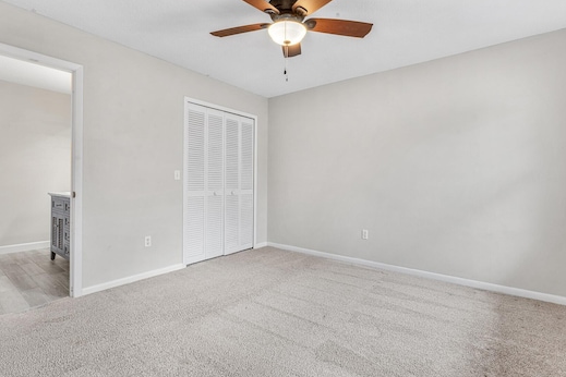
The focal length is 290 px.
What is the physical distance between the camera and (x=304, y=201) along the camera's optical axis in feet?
15.1

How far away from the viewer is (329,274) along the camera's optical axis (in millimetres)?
3587

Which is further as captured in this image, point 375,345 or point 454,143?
point 454,143

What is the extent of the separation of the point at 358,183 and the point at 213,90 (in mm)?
2406

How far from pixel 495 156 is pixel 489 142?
0.16 metres

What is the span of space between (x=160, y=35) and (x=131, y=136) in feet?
3.64

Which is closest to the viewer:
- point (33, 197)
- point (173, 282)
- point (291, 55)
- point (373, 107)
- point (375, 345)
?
point (375, 345)

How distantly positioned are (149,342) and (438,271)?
3.03m

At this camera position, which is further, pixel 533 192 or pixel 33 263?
pixel 33 263

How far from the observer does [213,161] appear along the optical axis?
4.14 meters

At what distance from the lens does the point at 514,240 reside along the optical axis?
297 centimetres

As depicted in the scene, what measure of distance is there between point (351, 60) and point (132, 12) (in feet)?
7.58

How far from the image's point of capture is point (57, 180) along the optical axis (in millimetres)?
4871

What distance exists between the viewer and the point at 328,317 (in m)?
2.46

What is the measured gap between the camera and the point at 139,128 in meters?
3.25

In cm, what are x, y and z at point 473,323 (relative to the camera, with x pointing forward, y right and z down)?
(240, 152, 107)

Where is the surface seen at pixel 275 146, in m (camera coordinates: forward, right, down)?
(4.94, -0.13, -0.72)

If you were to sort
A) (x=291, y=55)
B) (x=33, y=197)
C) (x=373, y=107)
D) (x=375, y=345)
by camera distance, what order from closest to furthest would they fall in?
1. (x=375, y=345)
2. (x=291, y=55)
3. (x=373, y=107)
4. (x=33, y=197)

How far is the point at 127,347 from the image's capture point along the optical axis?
1995 millimetres

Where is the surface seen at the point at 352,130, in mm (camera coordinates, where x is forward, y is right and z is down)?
(4055, 965, -816)

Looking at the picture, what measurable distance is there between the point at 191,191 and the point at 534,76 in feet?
12.9

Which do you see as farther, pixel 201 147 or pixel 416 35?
pixel 201 147

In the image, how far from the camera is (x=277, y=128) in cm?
490
